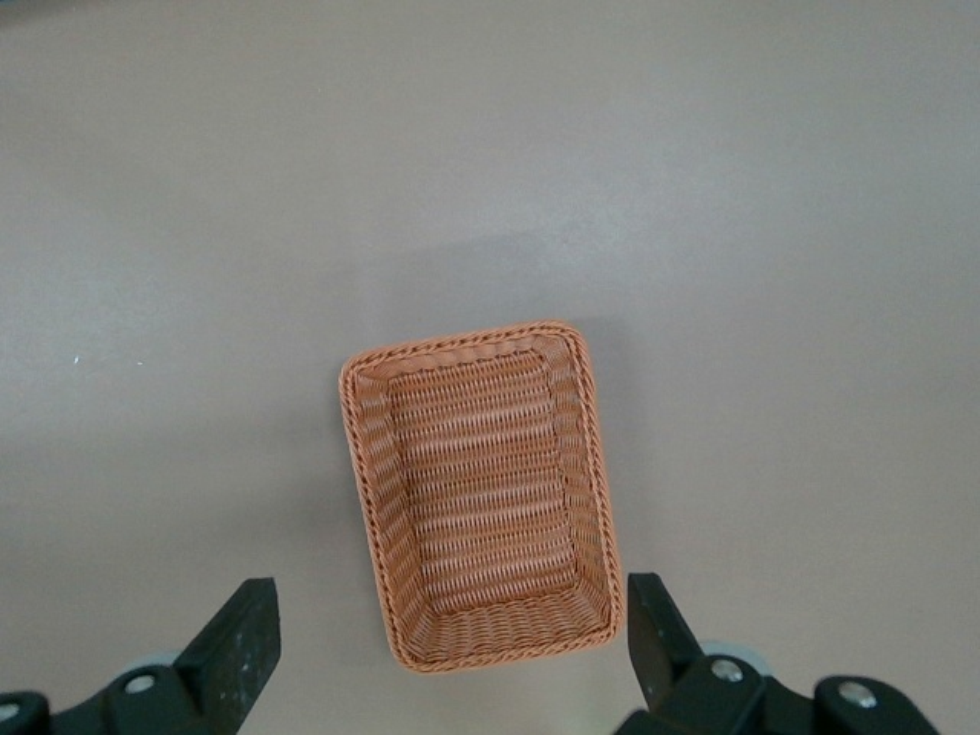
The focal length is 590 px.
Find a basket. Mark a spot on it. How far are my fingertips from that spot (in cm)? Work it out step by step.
Where the fingertips would meet: at (454, 585), depth ≈ 16.4 cm
Basket: at (470, 427), depth ≈ 63.8 cm
Forward = object depth - fingertip depth = 63.8 - 16.4 = 47.4 cm
Right of the fingertips ≈ -1.4 cm
Down from the fingertips ≈ 0.3 cm
Straight-line distance = √(forward² + right² + down²) = √(47.4² + (-1.4)² + 0.3²) = 47.4 cm
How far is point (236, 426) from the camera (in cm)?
64.4
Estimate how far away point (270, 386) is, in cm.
64.0
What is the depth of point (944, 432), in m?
0.639
